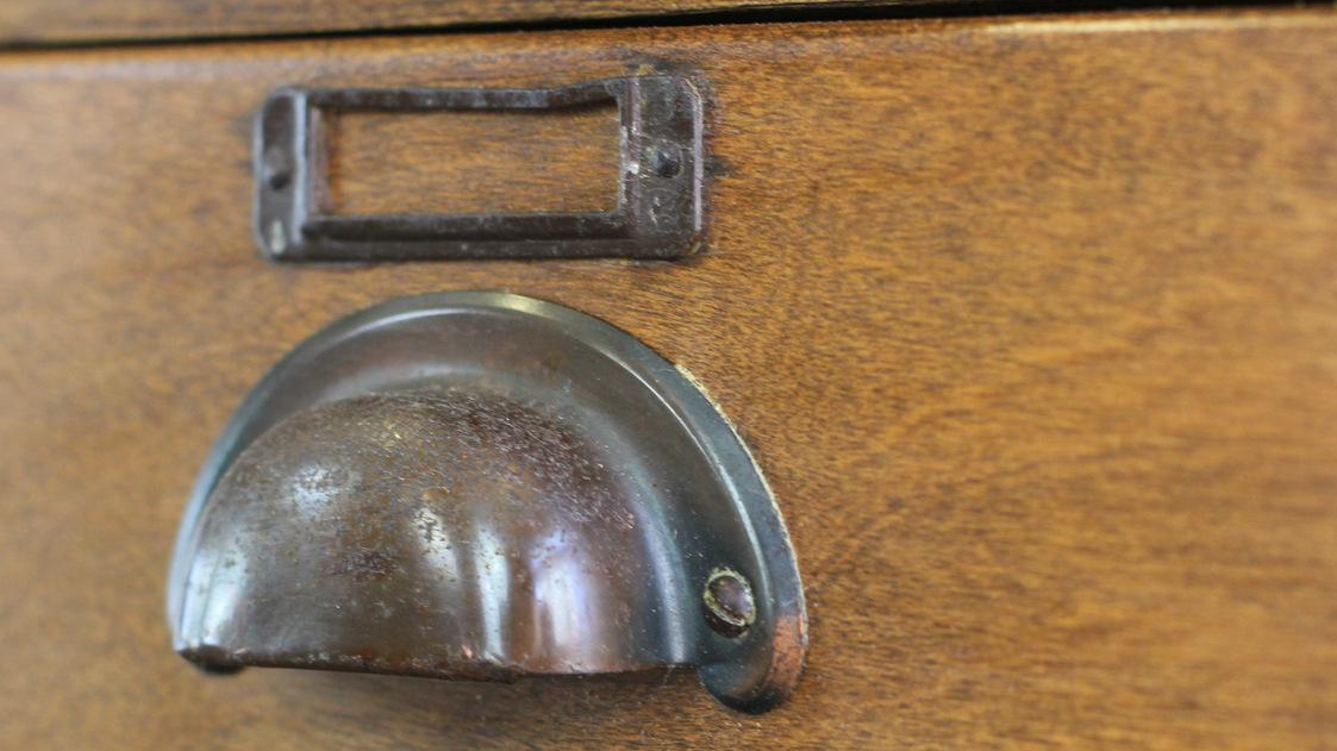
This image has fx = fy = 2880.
1. What's the distance to the metal label holder at pixel (485,235) from the camera position in metres?
From the viewpoint of this photo, the metal label holder at pixel (485,235) is 0.363 m away.
